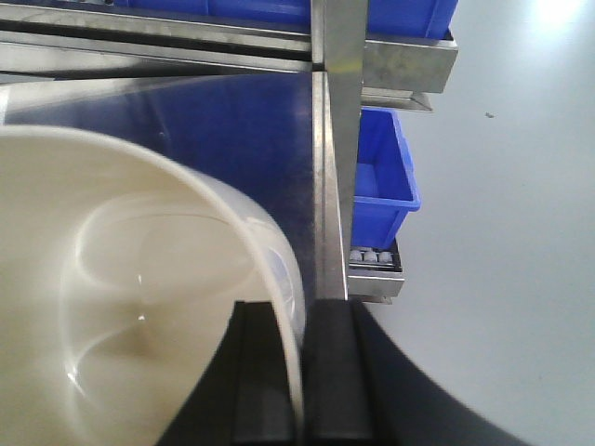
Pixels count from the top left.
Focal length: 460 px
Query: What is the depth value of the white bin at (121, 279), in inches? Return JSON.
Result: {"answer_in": 7.5}
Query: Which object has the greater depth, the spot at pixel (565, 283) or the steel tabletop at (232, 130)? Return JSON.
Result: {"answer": "spot at pixel (565, 283)"}
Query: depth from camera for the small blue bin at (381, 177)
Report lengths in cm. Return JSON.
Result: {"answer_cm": 125.1}
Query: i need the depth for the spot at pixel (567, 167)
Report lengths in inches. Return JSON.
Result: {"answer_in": 65.1}
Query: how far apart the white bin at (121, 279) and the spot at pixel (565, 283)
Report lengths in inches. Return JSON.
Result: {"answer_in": 54.4}
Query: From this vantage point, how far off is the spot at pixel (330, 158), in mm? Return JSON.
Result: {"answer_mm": 443}
